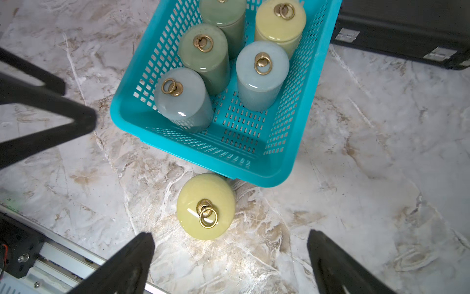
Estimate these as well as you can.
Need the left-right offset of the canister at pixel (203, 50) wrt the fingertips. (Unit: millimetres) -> Left by 45 millimeters
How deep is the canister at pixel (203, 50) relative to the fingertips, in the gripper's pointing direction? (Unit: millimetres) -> 220 millimeters
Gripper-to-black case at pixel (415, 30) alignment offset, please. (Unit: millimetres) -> Right by 306 millimeters; up by 127 millimeters
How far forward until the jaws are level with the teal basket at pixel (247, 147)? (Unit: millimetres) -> 218 millimeters
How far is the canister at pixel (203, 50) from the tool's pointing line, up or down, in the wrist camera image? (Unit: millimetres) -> Up by 97 millimeters
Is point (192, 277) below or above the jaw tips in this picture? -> Below
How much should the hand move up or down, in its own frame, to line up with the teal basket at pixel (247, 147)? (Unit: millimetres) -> Down by 55 millimeters
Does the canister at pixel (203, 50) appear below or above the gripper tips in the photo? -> Above
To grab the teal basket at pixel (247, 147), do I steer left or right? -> Right
